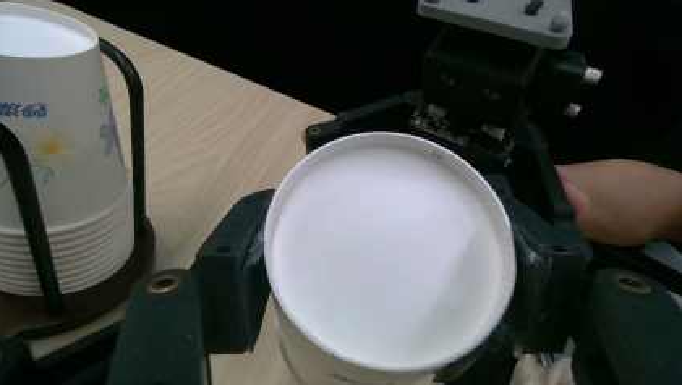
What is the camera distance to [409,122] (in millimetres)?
181

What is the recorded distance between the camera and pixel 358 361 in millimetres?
67

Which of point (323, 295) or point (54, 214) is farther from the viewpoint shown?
point (54, 214)

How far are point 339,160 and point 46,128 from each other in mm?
127

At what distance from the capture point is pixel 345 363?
0.068 metres

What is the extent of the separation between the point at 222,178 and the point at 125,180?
0.435 ft

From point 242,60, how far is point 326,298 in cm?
84.1

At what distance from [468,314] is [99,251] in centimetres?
19.5

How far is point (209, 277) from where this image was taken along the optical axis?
7.1cm

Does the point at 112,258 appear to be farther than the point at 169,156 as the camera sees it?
No

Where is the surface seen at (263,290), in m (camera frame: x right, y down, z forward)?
(-0.018, 0.023, 0.083)

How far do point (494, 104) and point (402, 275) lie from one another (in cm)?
10.6

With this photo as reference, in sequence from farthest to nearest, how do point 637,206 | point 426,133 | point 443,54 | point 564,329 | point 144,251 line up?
point 637,206 > point 144,251 > point 426,133 > point 443,54 > point 564,329

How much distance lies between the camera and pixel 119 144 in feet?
0.585

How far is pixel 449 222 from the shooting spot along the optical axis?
0.084 metres

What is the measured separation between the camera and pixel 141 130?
0.622ft

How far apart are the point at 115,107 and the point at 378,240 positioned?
368 mm

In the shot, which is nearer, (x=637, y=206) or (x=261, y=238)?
(x=261, y=238)

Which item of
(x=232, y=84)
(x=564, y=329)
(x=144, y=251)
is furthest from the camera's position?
(x=232, y=84)

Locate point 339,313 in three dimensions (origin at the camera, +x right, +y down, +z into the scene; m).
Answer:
(0.000, 0.026, 0.075)

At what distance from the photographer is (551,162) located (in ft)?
0.516

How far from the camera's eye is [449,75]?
0.507 feet

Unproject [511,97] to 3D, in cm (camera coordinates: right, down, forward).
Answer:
(7.0, -3.9, 14.5)
